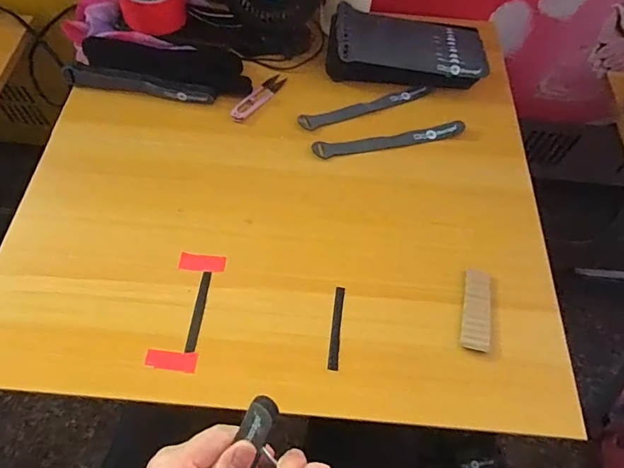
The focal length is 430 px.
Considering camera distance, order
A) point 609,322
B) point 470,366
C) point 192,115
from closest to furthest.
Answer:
point 470,366 < point 192,115 < point 609,322

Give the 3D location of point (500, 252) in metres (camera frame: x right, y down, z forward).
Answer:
(0.205, 0.021, 0.476)

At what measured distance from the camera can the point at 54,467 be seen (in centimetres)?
84.5

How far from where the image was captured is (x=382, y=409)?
38.7cm

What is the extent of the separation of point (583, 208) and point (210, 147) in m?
1.02

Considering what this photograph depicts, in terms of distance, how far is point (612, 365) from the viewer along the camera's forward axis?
1.00 metres

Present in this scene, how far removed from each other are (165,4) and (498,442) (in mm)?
931

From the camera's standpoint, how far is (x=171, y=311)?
0.43 m

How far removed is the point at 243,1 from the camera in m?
0.58

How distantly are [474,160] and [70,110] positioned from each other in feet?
1.66

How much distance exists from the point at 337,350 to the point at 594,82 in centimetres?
70.3

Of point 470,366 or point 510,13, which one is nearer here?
point 470,366

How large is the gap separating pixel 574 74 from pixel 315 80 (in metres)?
0.48

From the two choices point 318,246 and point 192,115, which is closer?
point 318,246

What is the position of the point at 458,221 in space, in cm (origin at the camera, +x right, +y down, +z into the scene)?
(16.4, -1.4, 49.0)

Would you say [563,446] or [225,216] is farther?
[563,446]

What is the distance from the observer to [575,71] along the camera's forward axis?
751 millimetres

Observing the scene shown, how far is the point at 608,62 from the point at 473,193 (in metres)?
0.45

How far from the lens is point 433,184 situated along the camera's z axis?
51.4 centimetres

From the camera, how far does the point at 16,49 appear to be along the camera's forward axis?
0.68 m

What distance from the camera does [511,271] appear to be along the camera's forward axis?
1.531 ft

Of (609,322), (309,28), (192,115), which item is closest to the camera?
(192,115)

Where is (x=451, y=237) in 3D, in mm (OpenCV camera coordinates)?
(154, 4, 481)
